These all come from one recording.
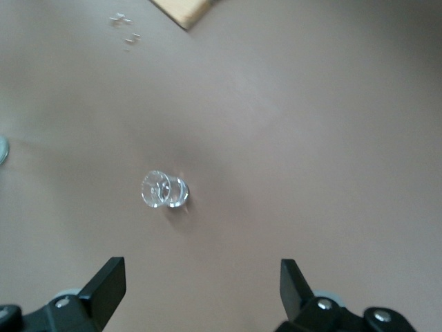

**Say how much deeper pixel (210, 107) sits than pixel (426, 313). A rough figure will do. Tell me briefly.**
The gap is 5 inches.

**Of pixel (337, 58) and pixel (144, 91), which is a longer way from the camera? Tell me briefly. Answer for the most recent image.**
The more distant is pixel (144, 91).

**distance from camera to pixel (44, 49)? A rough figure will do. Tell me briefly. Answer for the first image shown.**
About 23 inches from the camera.

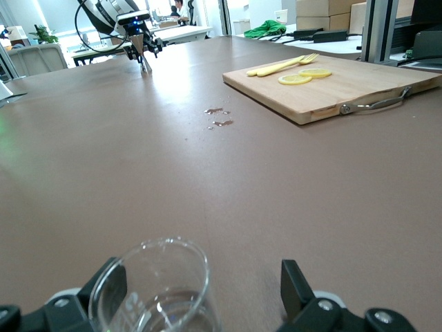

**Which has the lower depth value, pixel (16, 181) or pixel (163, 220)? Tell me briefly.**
pixel (163, 220)

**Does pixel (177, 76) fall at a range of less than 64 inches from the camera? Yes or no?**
yes

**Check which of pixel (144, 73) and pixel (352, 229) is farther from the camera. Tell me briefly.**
Pixel (144, 73), I'd say.

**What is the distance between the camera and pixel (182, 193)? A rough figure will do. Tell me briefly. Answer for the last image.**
It's roughly 10 inches from the lens.

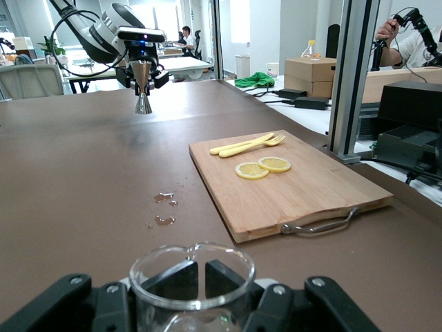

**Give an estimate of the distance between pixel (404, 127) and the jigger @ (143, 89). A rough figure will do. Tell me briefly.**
About 23 inches.

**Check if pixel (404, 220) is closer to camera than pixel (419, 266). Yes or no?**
no

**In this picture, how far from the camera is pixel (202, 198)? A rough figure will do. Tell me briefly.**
The camera is 17 inches from pixel (202, 198).

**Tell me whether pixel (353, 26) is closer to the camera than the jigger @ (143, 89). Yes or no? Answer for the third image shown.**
yes

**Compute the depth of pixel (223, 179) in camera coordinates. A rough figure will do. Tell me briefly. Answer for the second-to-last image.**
Roughly 11 inches from the viewpoint.

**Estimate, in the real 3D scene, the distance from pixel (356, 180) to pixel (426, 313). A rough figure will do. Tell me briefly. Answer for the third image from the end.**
About 6 inches, straight-line.

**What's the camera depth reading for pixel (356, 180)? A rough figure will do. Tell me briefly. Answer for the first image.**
I'd estimate 13 inches.

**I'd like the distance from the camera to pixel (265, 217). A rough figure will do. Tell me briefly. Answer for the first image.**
Depth: 15 inches.

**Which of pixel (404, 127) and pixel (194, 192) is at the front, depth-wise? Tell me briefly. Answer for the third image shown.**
That would be pixel (194, 192).

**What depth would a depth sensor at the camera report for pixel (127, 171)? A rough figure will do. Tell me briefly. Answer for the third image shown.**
Looks like 21 inches.

